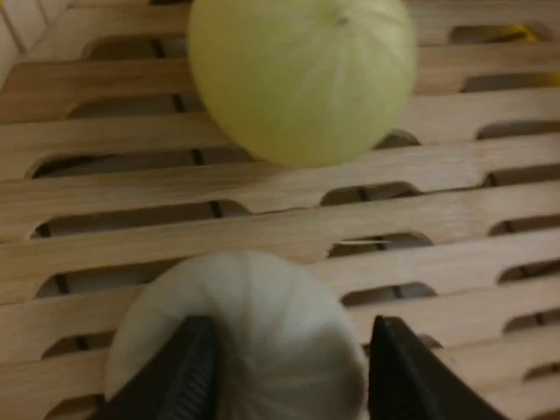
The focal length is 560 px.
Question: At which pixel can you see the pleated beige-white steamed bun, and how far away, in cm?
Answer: column 281, row 292, 12 cm

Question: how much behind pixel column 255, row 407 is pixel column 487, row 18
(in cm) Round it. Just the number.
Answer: 7

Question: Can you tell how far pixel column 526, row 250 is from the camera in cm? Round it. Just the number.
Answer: 17

